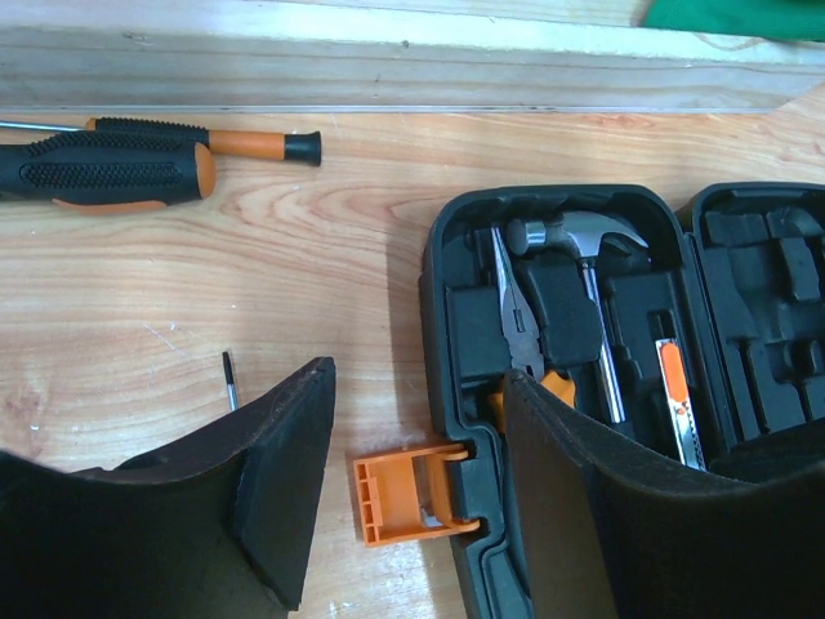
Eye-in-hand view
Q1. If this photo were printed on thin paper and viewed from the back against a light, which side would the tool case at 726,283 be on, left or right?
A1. Left.

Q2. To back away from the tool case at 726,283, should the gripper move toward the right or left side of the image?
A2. Left.

